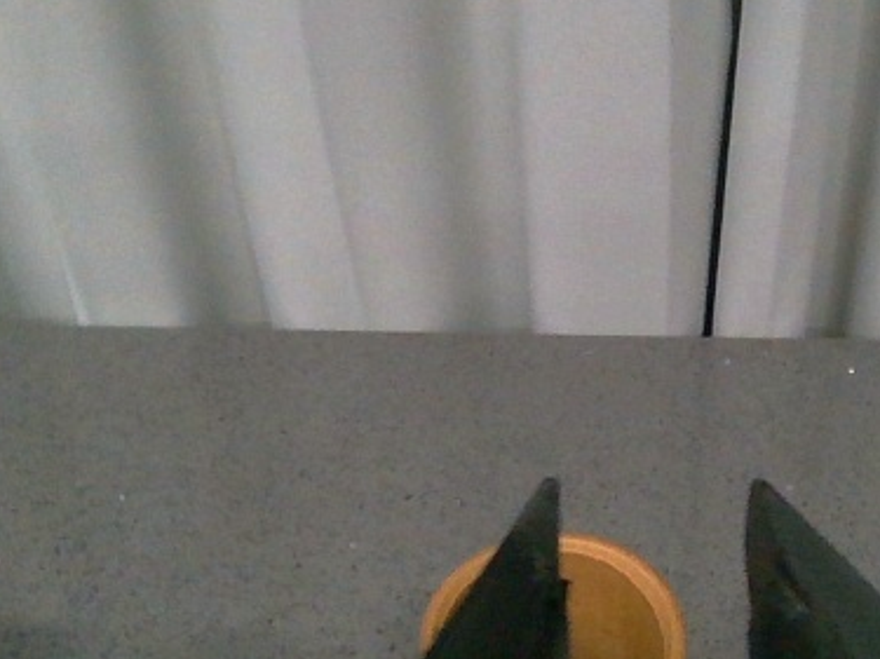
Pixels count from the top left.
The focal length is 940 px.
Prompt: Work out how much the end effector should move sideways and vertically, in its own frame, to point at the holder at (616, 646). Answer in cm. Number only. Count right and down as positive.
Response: (1.2, 19.6)

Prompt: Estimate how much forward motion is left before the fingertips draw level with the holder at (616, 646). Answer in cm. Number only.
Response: 14.2

